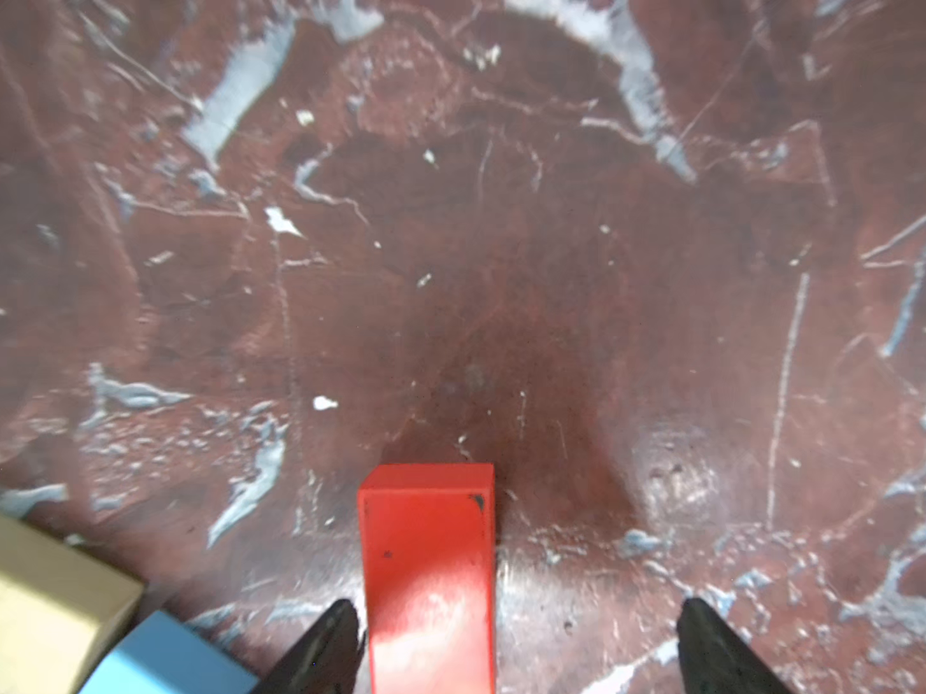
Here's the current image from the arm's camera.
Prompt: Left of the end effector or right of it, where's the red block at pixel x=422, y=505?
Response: left

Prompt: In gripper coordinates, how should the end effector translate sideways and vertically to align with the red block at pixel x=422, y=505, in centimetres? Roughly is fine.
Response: 2 cm left, then 2 cm up

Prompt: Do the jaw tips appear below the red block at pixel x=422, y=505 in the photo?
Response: yes

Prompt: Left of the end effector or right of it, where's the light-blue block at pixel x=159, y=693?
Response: left

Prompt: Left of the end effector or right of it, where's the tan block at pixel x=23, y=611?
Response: left

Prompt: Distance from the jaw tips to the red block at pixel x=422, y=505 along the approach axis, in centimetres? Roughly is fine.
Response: 1 cm

